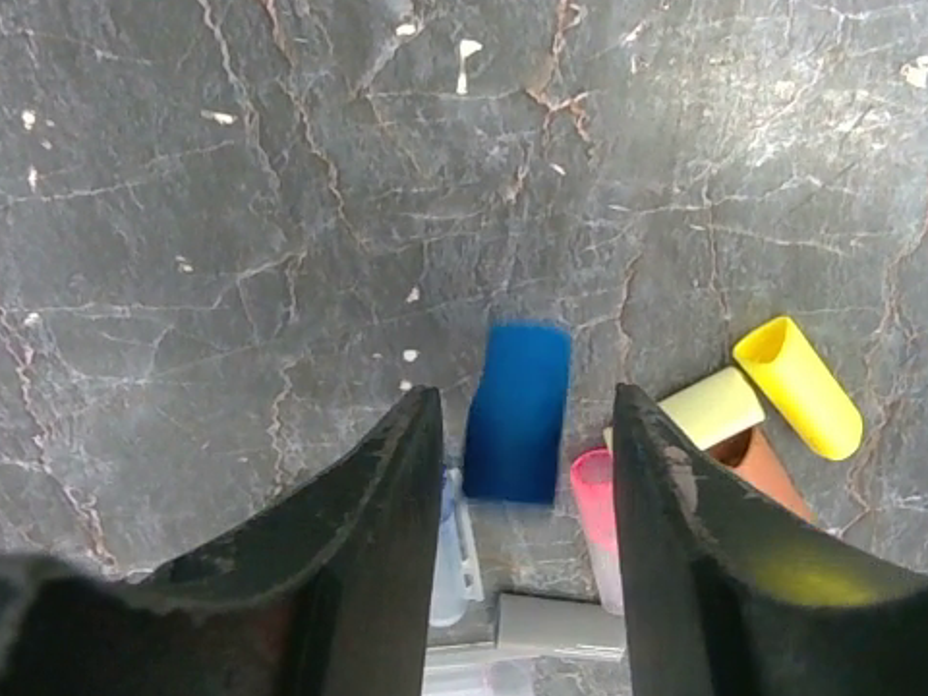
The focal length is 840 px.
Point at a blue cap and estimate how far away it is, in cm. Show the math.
Position in the image: (515, 416)
Edges: (471, 406), (563, 417)
Size in pixels = sqrt((563 - 471)**2 + (417 - 406)**2) = 93 px
Physical size ~ 1.8 cm
Depth = focal length * physical size / size in pixels = 840 * 1.8 / 93 = 16.3 cm
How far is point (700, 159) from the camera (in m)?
0.14
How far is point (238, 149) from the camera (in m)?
0.14
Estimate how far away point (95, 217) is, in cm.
14.8
